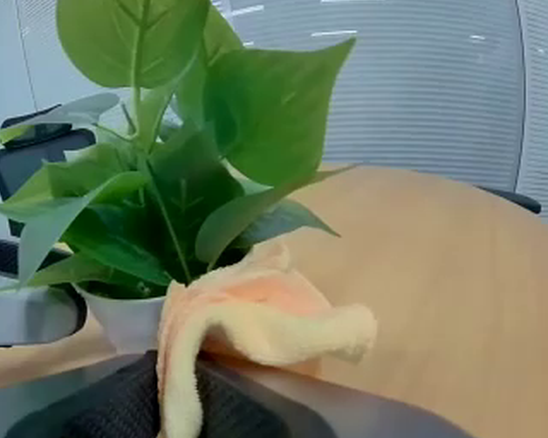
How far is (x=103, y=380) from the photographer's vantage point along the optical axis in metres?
0.062

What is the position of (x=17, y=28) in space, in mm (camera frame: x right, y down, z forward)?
(-1191, -1044, 705)

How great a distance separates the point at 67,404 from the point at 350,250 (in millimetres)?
333

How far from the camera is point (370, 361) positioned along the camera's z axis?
0.193 metres

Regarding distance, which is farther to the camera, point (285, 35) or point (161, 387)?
point (285, 35)

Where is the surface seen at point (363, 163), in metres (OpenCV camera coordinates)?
(0.323, -0.193, 0.956)

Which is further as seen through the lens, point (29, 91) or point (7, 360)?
point (29, 91)

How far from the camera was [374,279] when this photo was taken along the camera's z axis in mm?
290

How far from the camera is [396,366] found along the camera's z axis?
0.615 ft

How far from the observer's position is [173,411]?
0.261 ft

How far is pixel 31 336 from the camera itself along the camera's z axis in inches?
2.58

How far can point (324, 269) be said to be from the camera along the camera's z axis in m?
0.306

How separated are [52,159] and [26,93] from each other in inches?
19.83

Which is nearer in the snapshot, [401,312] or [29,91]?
[401,312]

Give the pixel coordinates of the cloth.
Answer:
[266, 319]

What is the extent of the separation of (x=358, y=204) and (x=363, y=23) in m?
0.694

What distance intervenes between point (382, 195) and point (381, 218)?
0.358 ft

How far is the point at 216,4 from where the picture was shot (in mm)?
756
